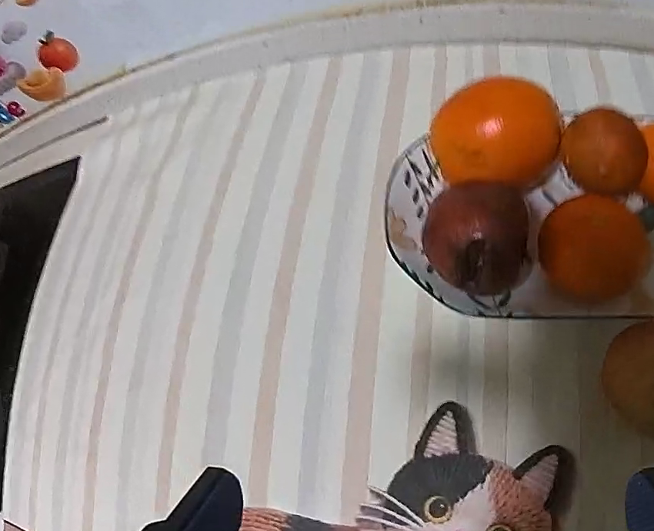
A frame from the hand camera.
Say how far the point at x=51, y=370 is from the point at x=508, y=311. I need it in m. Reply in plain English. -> ~0.392 m
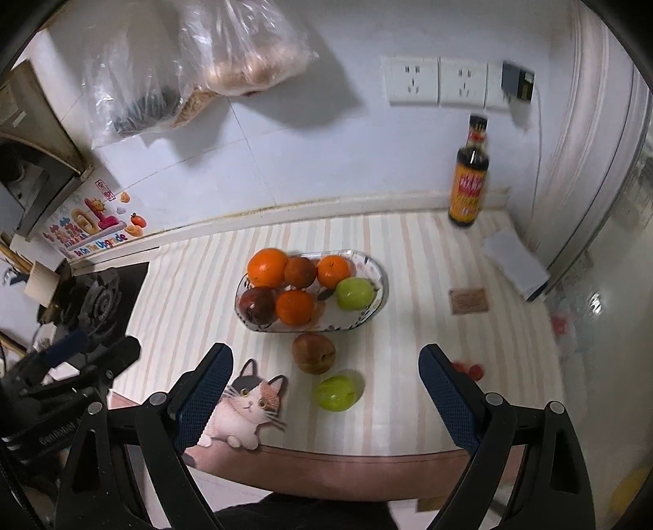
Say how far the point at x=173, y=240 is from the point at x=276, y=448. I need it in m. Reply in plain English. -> ~0.620 m
